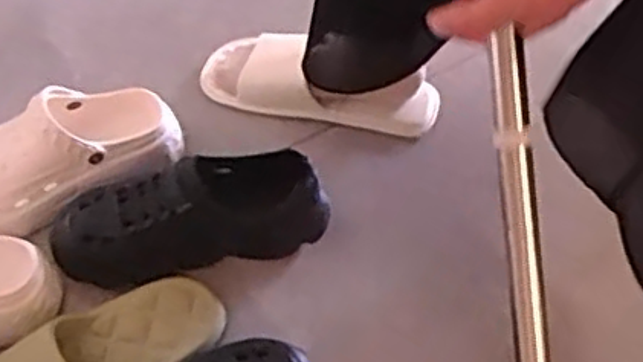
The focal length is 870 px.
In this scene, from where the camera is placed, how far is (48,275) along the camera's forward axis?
0.79 meters

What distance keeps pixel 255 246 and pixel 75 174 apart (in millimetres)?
191

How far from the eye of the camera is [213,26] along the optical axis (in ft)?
3.35

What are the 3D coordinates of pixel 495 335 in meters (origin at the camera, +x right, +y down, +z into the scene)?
(0.162, 0.145, 0.826)

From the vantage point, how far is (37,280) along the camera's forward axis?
75.1cm

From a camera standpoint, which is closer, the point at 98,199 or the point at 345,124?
the point at 98,199

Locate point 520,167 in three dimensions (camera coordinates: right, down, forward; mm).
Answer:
(108, -7, 486)

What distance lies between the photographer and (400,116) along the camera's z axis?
964 mm

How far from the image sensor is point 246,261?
2.773 feet

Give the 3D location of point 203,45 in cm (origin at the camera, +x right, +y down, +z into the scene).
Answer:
(-13.8, -15.9, 101.0)

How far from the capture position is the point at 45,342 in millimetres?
720

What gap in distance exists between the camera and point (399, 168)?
3.201 ft

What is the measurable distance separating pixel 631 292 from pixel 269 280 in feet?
1.10

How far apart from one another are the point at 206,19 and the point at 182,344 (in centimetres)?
43.1

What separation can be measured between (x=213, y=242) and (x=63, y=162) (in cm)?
16.9

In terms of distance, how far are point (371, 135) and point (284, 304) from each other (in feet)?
0.74

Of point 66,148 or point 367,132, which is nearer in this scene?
point 66,148

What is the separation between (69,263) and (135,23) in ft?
1.22

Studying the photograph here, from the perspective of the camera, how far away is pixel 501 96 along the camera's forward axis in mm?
485

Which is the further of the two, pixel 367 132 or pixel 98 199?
pixel 367 132

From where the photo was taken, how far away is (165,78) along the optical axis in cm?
98.7
